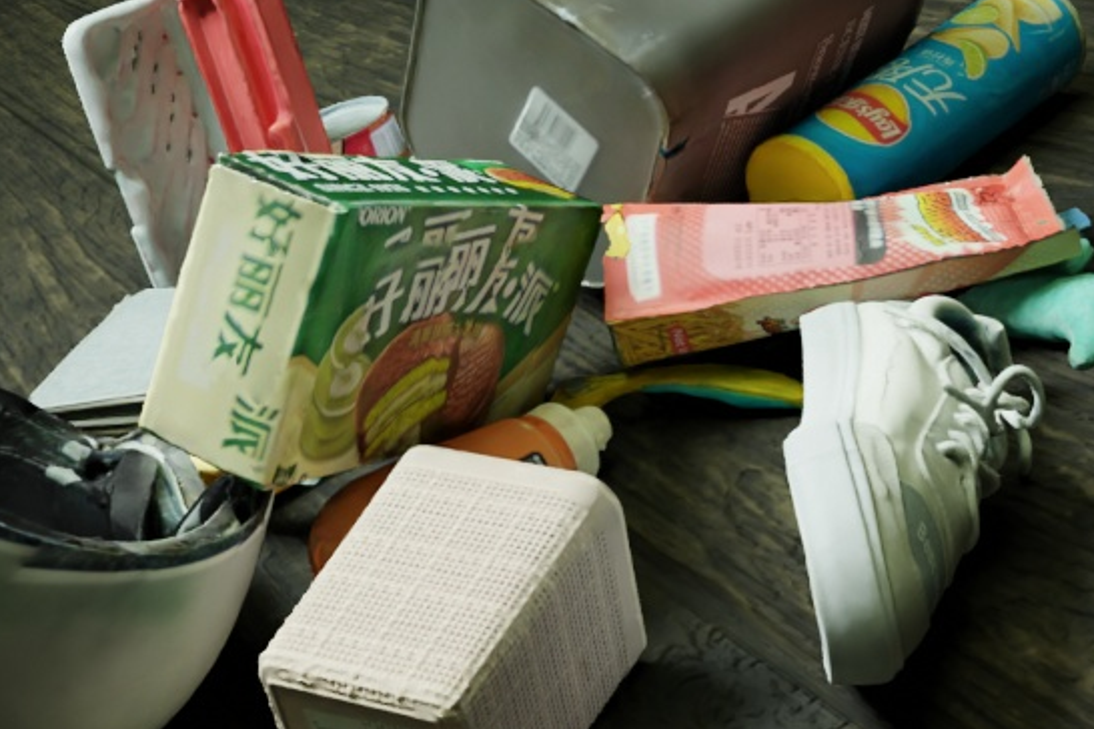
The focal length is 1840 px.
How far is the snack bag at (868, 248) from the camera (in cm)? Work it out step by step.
Edge pixels: (604, 290), (1078, 233)
True span across the line of sight ≈ 21.7 cm
Span in the image = √((1078 - 604)² + (290 - 233)²) = 477 px
Distance from the camera = focal length × true span / span in the image = 1840 × 21.7 / 477 = 83.7 cm
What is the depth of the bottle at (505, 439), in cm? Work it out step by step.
Edge pixels: (309, 532), (612, 425)
True span across the line of sight ≈ 13.5 cm
Span in the image = √((612 - 309)² + (532 - 425)²) = 321 px
Distance from the camera = focal length × true span / span in the image = 1840 × 13.5 / 321 = 77.4 cm
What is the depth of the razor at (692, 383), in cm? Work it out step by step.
Edge pixels: (560, 388), (803, 393)
True span across the line of sight ≈ 11.0 cm
Span in the image = √((803 - 560)² + (393 - 388)²) = 243 px
Distance from the camera = focal length × true span / span in the image = 1840 × 11.0 / 243 = 83.3 cm
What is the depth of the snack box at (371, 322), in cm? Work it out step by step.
Edge pixels: (166, 322), (570, 322)
True span across the line of sight ≈ 17.0 cm
Span in the image = 570 - 166 = 404 px
Distance from the camera = focal length × true span / span in the image = 1840 × 17.0 / 404 = 77.4 cm
